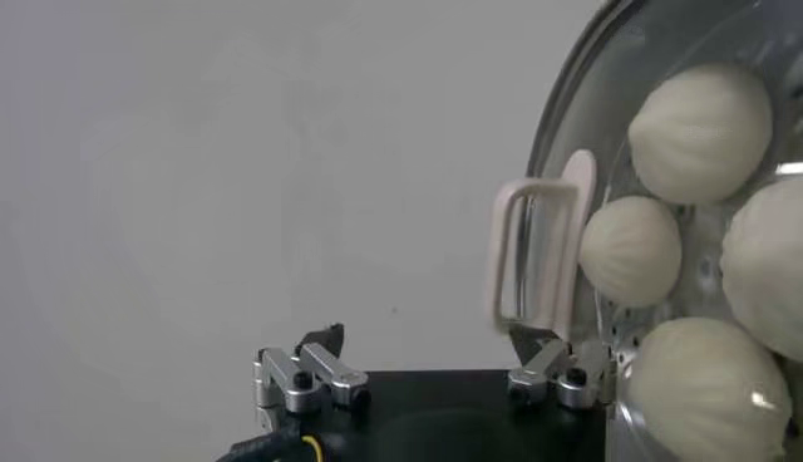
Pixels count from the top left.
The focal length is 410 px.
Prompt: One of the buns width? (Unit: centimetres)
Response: About 6.6cm.

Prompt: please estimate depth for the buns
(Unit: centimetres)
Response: About 21.2cm.

